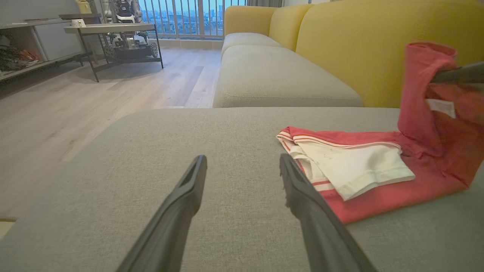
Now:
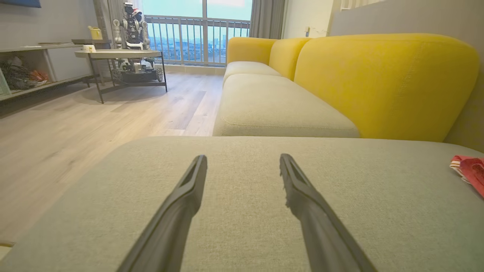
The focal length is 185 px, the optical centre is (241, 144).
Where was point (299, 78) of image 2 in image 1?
[301, 48]
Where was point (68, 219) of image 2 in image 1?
[71, 189]
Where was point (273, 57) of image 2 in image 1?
[273, 27]
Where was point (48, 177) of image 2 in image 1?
[50, 157]
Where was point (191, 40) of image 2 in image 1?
[185, 13]
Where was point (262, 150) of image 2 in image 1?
[264, 119]
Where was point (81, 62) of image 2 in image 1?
[71, 38]
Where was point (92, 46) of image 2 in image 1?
[81, 20]
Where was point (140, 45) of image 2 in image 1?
[132, 18]
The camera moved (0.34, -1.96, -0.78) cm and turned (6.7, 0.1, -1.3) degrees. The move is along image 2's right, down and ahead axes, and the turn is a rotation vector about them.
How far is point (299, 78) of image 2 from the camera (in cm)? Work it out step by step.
In image 1: (301, 48)
Lens distortion: small
Corrected for the turn = (301, 48) rotated by (-6.7, -0.1, 1.3) degrees = (299, 75)
Parallax in y = 75 - 78 = -3 px, too small to triangulate
Estimated depth ~ 146.5 cm
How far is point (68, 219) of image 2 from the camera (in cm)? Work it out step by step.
In image 1: (71, 189)
Lens distortion: too large to triangulate
Estimated depth ~ 24.6 cm
